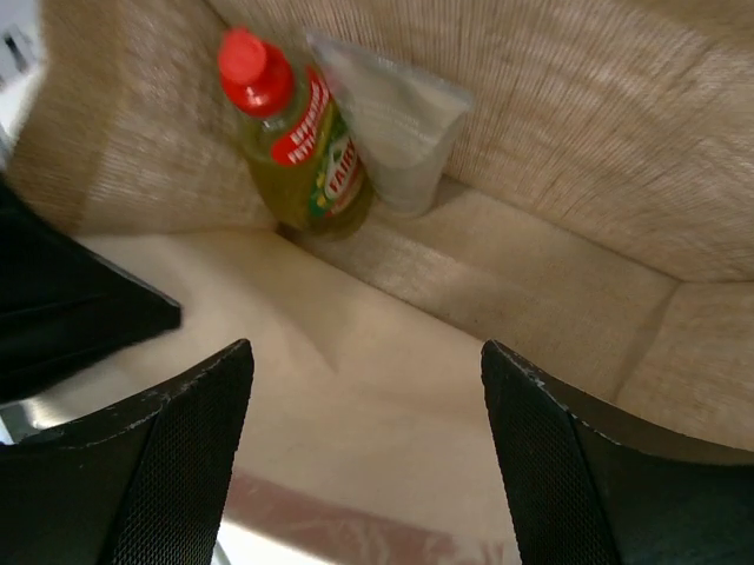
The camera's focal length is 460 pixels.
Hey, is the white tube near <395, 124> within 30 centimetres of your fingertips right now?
Yep
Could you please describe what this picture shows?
A camera looks past black gripper fingers into a brown box-like container holding a bottle with a red cap and a pale grey-white tube side by side in a corner.
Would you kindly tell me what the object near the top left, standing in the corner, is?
It is a Fairy bottle with a red cap and greenish liquid inside.
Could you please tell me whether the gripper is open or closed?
The gripper is open, with its two black fingers well apart.
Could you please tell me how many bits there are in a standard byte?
Eight bits
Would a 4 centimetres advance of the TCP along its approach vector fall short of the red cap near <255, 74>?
Yep
